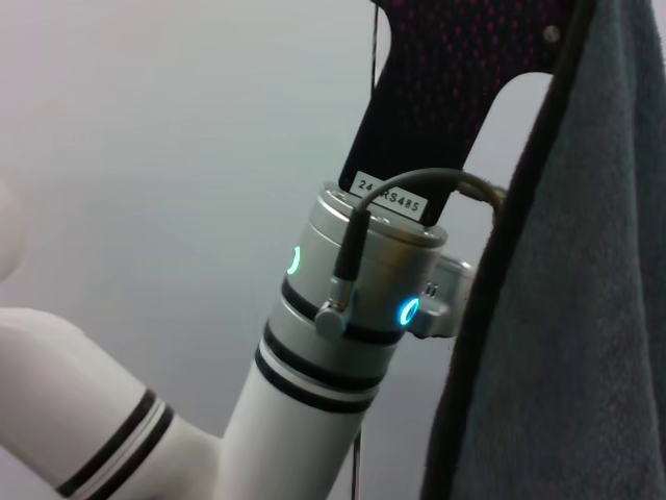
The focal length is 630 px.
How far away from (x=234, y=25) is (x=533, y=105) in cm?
27.9

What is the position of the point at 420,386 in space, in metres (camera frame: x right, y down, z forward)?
(0.074, 0.124, 0.582)

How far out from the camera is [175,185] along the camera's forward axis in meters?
0.579

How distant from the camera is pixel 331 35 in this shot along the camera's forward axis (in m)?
0.568

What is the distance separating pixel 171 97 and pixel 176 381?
26.1cm

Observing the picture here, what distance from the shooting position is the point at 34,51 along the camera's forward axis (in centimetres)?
58.0

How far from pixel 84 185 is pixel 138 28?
0.151m

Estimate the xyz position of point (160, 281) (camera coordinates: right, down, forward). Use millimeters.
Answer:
(-165, 27, 582)

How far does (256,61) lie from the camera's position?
57.1cm

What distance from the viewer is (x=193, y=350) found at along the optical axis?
0.585 metres

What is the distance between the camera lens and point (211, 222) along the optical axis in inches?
22.79

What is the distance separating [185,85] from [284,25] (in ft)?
0.343

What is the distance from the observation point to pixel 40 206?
0.583m

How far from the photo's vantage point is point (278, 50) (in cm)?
57.0

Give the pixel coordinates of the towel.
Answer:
(552, 314)
